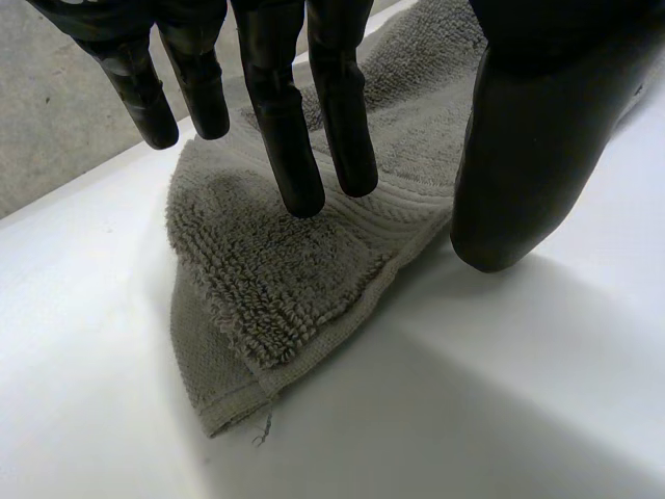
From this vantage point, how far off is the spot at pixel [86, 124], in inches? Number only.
22.2
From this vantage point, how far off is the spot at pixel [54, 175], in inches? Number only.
22.0
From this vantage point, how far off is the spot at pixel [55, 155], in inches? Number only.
21.8
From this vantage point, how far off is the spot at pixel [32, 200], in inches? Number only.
21.7
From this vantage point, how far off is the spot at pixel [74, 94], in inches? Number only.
21.6
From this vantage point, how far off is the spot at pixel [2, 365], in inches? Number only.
9.0
